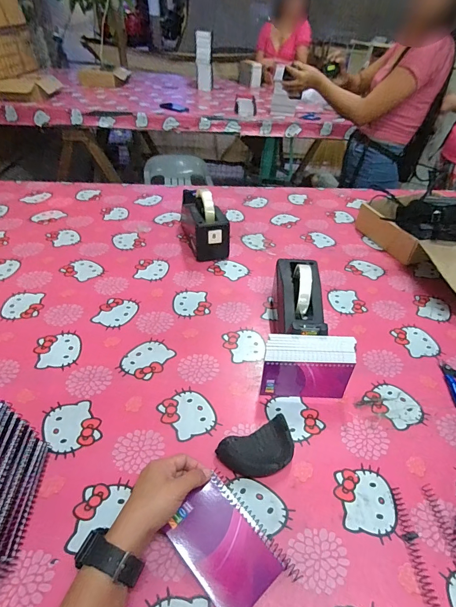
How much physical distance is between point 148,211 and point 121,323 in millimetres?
460

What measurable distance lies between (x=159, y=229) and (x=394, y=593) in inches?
33.78

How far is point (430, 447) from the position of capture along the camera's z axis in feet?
1.488

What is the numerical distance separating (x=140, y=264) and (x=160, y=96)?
184.8 centimetres

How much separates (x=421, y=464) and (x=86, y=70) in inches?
106.43

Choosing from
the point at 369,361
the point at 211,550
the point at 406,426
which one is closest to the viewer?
the point at 211,550

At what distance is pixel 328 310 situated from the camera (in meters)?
0.683

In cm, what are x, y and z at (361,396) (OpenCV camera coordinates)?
(21.3, 15.1, 51.8)

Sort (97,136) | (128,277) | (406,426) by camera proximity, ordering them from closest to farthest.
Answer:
(406,426) → (128,277) → (97,136)

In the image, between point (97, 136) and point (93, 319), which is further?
point (97, 136)

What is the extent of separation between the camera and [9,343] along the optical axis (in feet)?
1.958

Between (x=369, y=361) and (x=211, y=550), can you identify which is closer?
(x=211, y=550)

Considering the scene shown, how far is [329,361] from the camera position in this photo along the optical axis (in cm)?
47.4

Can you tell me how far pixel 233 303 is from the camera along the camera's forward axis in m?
0.693

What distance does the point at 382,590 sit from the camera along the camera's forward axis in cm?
32.4

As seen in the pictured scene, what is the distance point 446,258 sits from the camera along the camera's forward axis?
0.742 metres

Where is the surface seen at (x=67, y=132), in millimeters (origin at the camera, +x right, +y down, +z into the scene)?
(-865, -904, 2014)

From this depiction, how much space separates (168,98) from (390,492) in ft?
7.800

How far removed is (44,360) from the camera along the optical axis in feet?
1.861

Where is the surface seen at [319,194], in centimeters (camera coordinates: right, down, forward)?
(29.9, -34.1, 114.2)

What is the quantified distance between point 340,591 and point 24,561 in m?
0.342

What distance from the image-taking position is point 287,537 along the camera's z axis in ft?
1.191

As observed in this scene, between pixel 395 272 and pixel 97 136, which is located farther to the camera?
pixel 97 136
